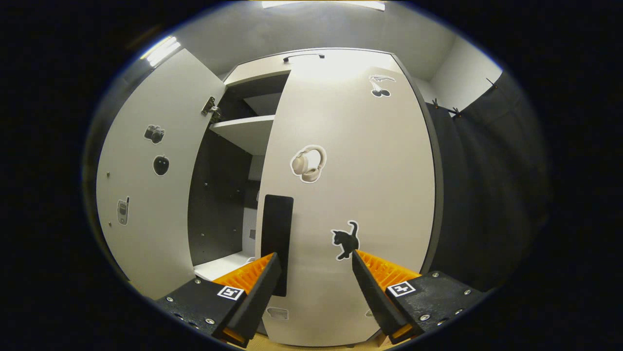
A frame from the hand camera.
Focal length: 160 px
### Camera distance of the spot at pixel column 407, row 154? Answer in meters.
approx. 0.197 m

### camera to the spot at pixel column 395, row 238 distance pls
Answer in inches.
approx. 7.0 in

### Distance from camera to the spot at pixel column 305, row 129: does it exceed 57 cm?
no

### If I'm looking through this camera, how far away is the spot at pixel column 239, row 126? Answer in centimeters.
approx. 33.2 cm

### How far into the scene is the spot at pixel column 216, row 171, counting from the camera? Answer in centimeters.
approx. 40.0 cm

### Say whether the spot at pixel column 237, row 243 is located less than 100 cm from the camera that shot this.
yes

